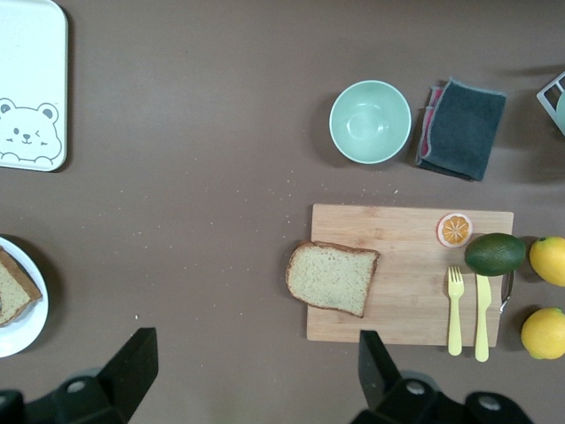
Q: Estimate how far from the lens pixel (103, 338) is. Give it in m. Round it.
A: Around 0.62 m.
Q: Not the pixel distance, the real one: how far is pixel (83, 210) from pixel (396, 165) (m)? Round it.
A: Looks like 0.54 m.
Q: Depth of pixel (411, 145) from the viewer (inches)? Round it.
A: Pixel (411, 145) sits about 22 in away.
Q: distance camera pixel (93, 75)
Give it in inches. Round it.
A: Approximately 22 in.
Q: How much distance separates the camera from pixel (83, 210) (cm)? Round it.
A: Its depth is about 59 cm.
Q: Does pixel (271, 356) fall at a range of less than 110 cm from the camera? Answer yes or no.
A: Yes
